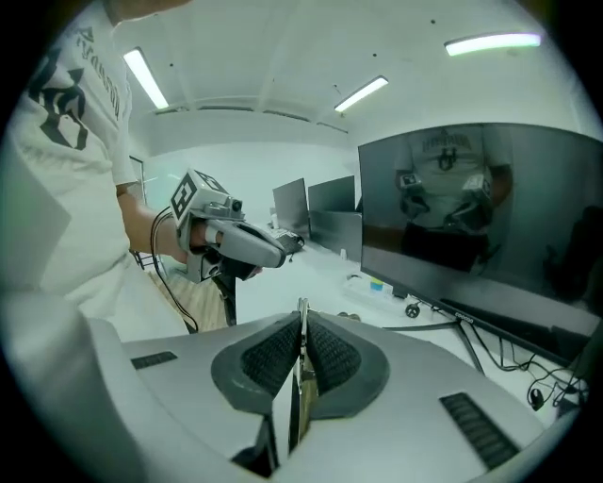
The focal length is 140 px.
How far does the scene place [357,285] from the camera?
19.33 inches

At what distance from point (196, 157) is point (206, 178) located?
3.458 metres

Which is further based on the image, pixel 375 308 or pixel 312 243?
pixel 312 243

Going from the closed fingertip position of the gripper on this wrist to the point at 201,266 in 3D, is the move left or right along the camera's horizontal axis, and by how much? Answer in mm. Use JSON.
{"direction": "left", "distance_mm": 144}

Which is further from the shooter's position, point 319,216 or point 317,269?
point 319,216

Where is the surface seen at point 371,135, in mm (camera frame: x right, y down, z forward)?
(1771, -2819, 3034)

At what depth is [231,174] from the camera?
2672 millimetres

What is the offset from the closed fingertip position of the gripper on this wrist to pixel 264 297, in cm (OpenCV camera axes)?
(-14.7, 16.0, 40.9)

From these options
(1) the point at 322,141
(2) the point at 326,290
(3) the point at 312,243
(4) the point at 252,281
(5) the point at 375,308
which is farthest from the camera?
(1) the point at 322,141

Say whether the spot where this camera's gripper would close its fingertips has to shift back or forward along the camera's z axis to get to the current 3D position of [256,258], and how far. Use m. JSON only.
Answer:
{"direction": "forward", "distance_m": 0.059}

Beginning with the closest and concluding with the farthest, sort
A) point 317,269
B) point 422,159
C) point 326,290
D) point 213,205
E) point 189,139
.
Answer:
1. point 213,205
2. point 422,159
3. point 326,290
4. point 317,269
5. point 189,139

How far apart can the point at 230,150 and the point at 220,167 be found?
45.4 cm

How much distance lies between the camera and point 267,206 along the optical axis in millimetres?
3080

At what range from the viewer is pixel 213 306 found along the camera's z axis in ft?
5.020

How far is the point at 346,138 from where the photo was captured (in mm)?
3718

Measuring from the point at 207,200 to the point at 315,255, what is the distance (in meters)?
0.761

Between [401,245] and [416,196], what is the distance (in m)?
0.119

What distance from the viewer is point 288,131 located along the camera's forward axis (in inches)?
119.88

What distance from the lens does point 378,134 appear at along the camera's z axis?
9.393 ft

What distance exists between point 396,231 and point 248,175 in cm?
323.0

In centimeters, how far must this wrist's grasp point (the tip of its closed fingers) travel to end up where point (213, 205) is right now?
17.7

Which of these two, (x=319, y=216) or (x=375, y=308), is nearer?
(x=375, y=308)

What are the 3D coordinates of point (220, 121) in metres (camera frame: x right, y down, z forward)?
(-1.901, -2.753, 2.378)

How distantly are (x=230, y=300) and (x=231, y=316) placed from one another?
0.341ft

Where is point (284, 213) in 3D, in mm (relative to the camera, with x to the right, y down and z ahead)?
(-173, -241, 1179)

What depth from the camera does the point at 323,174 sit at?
3570 millimetres

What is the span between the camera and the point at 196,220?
0.166 m
